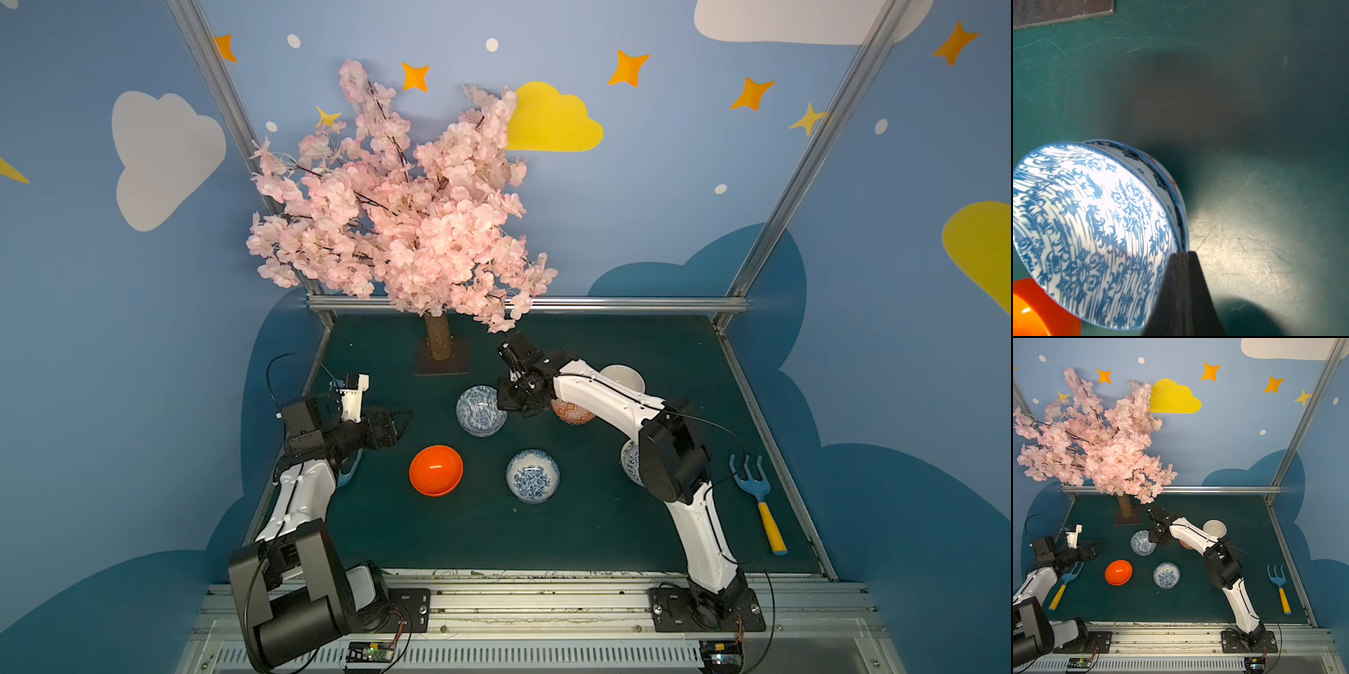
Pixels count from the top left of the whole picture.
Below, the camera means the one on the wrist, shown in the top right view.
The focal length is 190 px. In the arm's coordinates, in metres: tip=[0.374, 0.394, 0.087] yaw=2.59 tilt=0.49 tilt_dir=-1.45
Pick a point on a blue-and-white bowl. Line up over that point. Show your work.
Blue-and-white bowl: pixel (1092, 229)
Spot straight below the gripper: (1207, 217)
Offset right in the image ≈ -0.086 m
Offset up in the image ≈ -0.006 m
Image right, in the arm's axes = (cos(yaw), sin(yaw)) = (cos(2.59), sin(2.59)) = (-0.852, 0.524)
Image up, in the arm's axes = (-sin(yaw), cos(yaw)) = (-0.524, -0.852)
Move = offset right * image right + offset up * image up = -0.086 * (-0.852, 0.524) + (-0.006) * (-0.524, -0.852) = (0.076, -0.040) m
New position = tip + move = (0.374, 0.394) + (0.076, -0.040) = (0.450, 0.354) m
Distance to move = sqrt(0.076^2 + (-0.040)^2) = 0.086 m
Lined up already (within 0.02 m)? 0.086 >= 0.02, so no
